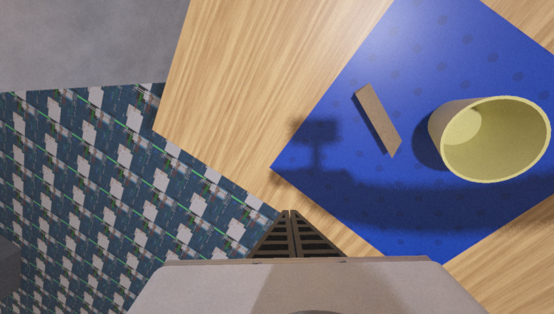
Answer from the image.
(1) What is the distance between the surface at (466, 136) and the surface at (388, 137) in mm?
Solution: 104
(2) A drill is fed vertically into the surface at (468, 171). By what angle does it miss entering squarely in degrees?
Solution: 81
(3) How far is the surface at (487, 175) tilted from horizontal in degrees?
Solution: 81
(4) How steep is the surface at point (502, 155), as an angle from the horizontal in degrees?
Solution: 81
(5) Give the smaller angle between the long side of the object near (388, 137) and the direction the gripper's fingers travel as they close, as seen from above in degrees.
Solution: 56
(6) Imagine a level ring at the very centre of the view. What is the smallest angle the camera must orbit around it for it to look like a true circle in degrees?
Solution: 25
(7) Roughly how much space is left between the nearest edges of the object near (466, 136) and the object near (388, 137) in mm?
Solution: 35
